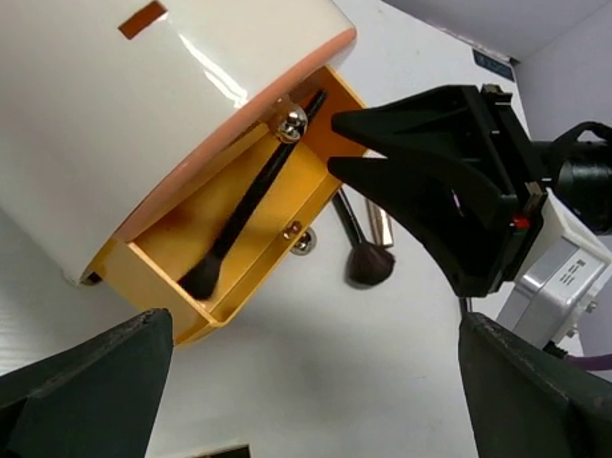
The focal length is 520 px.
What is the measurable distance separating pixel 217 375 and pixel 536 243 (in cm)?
29.8

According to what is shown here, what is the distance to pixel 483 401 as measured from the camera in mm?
119

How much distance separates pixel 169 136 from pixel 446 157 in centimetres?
13.7

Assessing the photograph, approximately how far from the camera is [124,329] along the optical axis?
0.410 ft

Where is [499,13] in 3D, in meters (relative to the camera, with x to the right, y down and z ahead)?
(0.322, -0.356, 0.870)

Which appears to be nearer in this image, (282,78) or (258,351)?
(282,78)

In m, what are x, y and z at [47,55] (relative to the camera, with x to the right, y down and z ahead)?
(-0.113, -0.076, 0.237)

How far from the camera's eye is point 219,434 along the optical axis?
0.43 metres

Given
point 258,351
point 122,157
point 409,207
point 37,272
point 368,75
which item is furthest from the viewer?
point 368,75

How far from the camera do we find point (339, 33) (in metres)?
0.29

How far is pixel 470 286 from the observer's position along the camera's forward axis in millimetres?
287

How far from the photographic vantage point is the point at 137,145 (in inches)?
9.43

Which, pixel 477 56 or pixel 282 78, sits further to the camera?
pixel 477 56

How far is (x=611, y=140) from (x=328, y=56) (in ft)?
0.55

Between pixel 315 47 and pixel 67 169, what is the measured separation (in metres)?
0.14

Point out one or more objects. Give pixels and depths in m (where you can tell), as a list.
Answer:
- rose-gold lipstick [377, 222]
- slim black brush [231, 227]: 0.370 m
- shiny knob [292, 120]: 0.298 m

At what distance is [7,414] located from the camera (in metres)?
0.08

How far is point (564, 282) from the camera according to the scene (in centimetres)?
21.9
